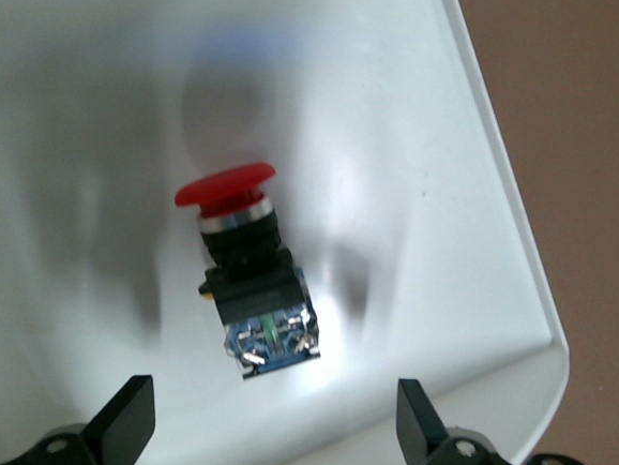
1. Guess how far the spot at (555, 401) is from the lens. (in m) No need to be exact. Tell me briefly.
Looks like 0.18 m.
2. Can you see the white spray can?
no
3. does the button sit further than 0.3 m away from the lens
no
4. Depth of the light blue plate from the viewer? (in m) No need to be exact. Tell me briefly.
I can't tell, because I don't see any light blue plate.
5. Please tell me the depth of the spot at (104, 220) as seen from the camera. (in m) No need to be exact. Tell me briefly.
About 0.17 m.
